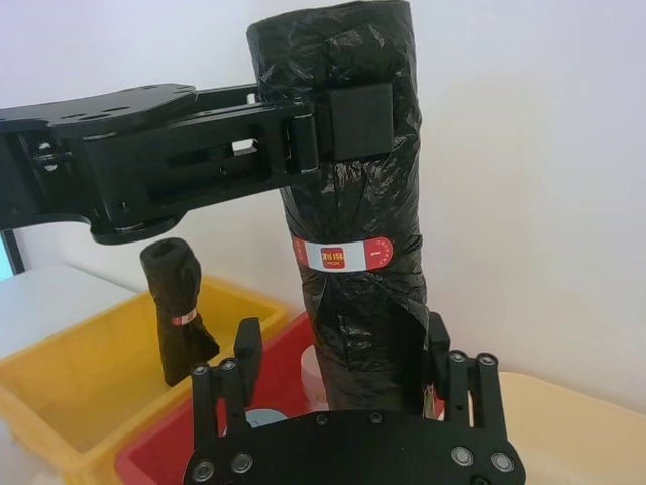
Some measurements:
Locate a red-and-white label and estimate the distance from the camera (inches). 341,256, 4.7 inches
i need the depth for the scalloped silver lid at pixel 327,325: I can't find the scalloped silver lid in this picture.
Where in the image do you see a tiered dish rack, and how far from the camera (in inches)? The camera can't see the tiered dish rack from here.
